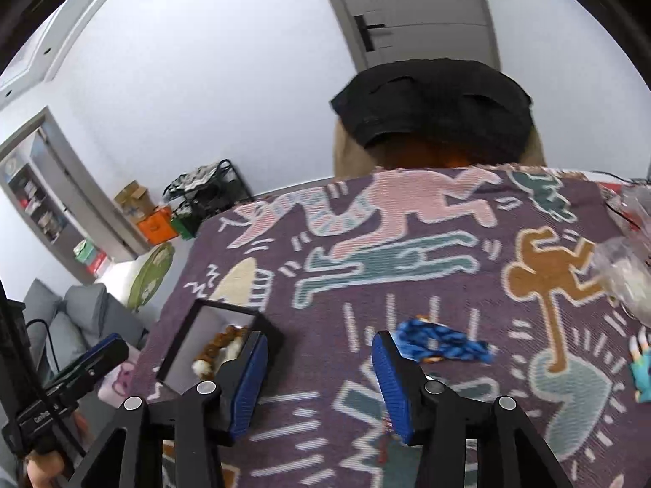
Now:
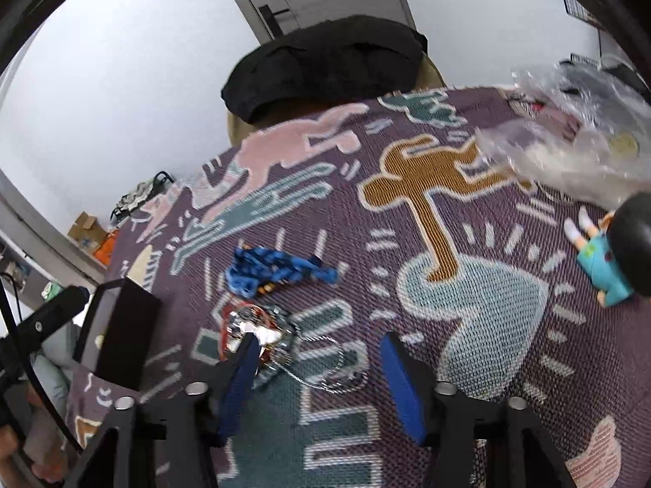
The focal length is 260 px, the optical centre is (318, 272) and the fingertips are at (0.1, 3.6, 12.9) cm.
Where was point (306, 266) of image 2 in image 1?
[477, 349]
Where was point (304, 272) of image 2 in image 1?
[474, 354]
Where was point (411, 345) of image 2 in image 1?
[533, 418]
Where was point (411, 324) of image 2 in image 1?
[535, 403]
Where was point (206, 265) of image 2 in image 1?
[347, 311]
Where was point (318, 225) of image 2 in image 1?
[471, 303]
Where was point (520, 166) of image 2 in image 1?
[616, 287]
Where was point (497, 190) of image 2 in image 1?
[595, 299]
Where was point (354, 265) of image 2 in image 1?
[501, 349]
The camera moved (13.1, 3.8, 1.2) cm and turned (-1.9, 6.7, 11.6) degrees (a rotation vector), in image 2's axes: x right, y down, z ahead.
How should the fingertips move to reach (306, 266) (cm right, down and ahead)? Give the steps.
Same point in image 1: (477, 349)
Lens distortion: too large to triangulate
Estimated depth ≈ 18.9 cm
Right of the camera = (x - centre x) · depth / focal length = (306 - 318) · 18.9 / 260 = -0.9 cm
Down from the camera = (y - centre y) · depth / focal length = (266 - 272) · 18.9 / 260 = -0.4 cm
Offset = (right, down, depth) - fingertips = (-0.9, -0.4, 18.9) - (0.1, 3.6, 12.9) = (-1.0, -4.0, 6.0) cm
Would the fingertips close on that exact spot? no
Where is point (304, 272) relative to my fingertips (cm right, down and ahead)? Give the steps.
Same point in image 1: (474, 354)
Lens distortion: too large to triangulate
Estimated depth ≈ 19.2 cm
Right of the camera = (x - centre x) · depth / focal length = (304 - 318) · 19.2 / 260 = -1.0 cm
Down from the camera = (y - centre y) · depth / focal length = (272 - 272) · 19.2 / 260 = 0.0 cm
Offset = (right, down, depth) - fingertips = (-1.0, 0.0, 19.2) - (0.1, 3.6, 12.9) = (-1.1, -3.6, 6.3) cm
Would the fingertips close on that exact spot? no
